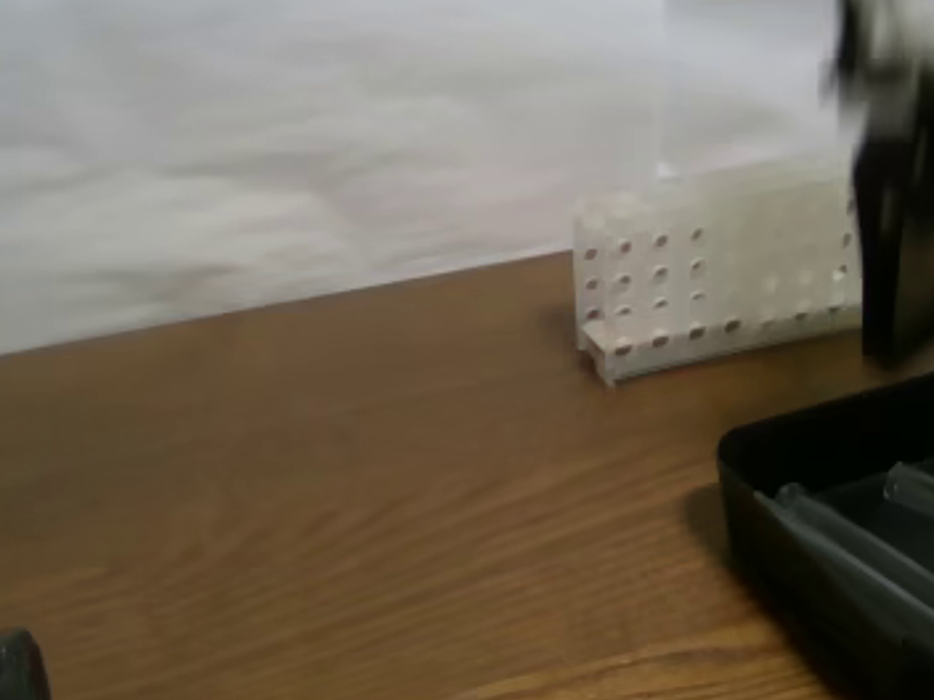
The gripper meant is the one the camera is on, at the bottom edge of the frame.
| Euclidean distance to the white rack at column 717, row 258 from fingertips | 0.413 metres |
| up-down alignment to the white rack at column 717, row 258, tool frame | down: 0.083 metres |
